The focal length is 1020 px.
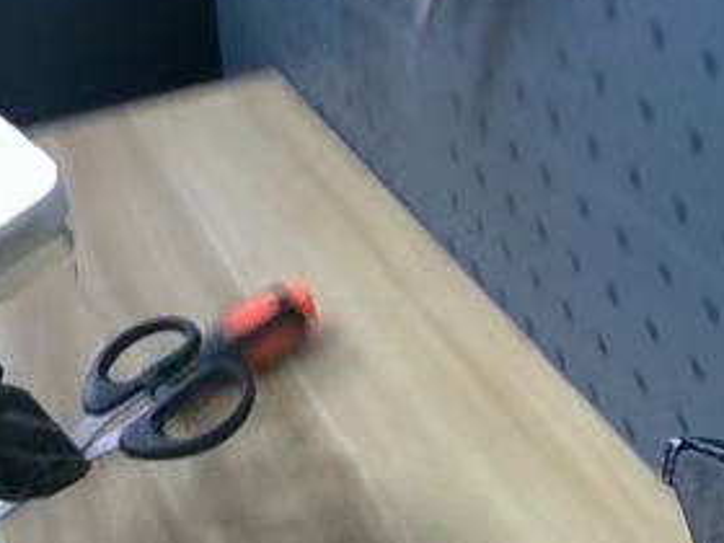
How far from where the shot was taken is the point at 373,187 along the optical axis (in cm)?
55.2

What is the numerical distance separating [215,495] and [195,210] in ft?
0.674

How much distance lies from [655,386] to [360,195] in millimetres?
224

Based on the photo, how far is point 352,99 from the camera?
552mm

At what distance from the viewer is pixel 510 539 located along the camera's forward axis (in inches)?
14.16

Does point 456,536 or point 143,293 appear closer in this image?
point 456,536

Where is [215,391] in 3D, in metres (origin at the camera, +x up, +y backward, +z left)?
(-0.051, -0.426, 0.061)

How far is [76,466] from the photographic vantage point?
0.305 m

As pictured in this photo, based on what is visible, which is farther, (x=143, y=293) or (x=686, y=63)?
(x=143, y=293)

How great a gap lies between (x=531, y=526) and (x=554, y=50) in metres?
0.164

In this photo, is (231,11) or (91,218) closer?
(91,218)

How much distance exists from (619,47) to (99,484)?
9.52 inches

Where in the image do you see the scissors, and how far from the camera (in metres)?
(169, 381), 0.405 metres

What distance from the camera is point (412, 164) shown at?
19.91 inches

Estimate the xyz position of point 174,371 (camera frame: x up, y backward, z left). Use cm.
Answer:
(-4.1, -41.2, 7.6)

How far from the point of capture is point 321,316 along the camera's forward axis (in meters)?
0.466

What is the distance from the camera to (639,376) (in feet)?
1.215

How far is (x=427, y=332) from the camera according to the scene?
0.453 m
